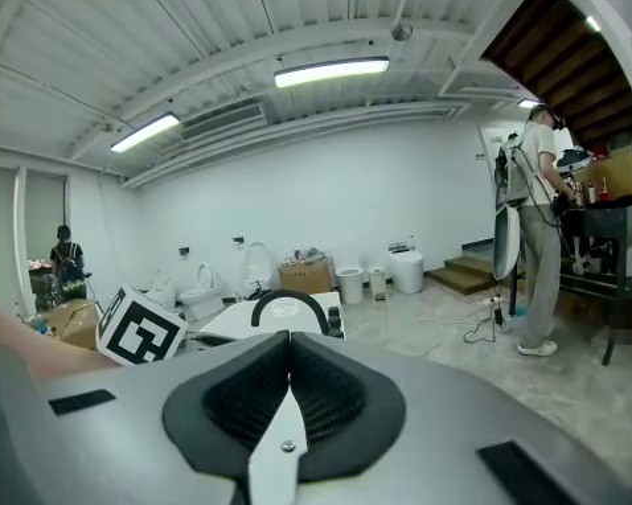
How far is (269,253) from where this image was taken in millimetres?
4550

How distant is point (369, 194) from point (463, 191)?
8.018 feet

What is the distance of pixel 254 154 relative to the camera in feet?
14.002

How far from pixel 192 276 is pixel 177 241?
1.053 m

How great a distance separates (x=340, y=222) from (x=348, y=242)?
47.7cm

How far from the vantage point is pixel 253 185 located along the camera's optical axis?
172.08 inches

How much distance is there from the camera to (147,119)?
2601 mm

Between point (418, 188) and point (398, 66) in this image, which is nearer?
point (398, 66)

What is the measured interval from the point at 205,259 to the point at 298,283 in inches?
110.31

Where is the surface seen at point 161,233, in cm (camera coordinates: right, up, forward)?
(-426.9, 43.7, 460.7)

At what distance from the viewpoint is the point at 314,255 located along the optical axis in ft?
12.176

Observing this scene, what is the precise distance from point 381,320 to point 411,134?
4179mm

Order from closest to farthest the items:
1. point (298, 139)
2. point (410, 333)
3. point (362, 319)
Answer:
point (410, 333) → point (362, 319) → point (298, 139)

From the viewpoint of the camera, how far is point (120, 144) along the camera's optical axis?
2.448 metres

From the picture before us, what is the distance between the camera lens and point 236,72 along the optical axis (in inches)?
91.25

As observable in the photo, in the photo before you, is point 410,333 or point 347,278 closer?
point 410,333

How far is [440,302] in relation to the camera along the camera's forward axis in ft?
10.132

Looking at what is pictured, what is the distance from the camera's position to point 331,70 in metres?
2.251

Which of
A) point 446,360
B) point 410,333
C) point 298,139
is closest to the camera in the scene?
point 446,360

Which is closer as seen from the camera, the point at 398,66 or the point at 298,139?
the point at 398,66

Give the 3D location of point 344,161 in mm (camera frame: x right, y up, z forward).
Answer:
(680, 2023, 4261)

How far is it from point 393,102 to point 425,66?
1288mm

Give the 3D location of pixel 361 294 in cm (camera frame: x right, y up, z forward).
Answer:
(87.1, -79.8, 385.1)
